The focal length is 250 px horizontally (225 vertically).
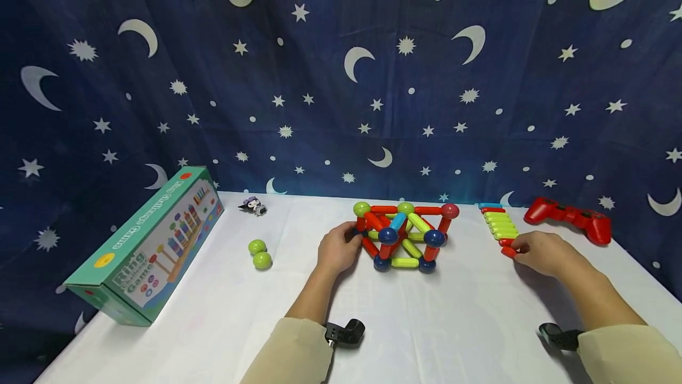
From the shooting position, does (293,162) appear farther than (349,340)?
Yes

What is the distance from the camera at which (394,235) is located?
1.403 ft

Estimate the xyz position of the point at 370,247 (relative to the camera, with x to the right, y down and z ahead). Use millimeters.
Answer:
(66, 127, 517)

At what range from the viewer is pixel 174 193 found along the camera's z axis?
0.479 meters

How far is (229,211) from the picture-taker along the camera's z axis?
2.099ft

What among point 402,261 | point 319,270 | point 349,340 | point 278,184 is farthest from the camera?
point 278,184

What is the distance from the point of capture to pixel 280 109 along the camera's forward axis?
22.47 inches

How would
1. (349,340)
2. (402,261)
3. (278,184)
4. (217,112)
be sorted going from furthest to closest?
(278,184) > (217,112) > (402,261) > (349,340)

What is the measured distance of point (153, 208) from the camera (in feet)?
1.452

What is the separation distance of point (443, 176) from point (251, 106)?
0.498 metres

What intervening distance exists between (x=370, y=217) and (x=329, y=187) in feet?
0.807

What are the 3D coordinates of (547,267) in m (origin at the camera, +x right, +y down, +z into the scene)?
(0.329, 0.131, 0.392)

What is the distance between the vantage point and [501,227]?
561mm

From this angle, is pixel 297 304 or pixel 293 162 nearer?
pixel 297 304

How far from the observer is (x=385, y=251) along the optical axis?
1.499ft

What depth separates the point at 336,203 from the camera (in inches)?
26.26

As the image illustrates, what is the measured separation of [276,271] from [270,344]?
17.5 centimetres

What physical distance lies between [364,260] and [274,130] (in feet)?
1.289

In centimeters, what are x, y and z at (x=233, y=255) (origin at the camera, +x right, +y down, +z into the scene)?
(-22.3, 14.9, 52.9)

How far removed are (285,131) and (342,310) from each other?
0.445 metres

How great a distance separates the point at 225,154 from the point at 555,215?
2.689 ft

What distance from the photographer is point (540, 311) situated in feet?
1.383

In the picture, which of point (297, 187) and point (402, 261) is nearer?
point (402, 261)
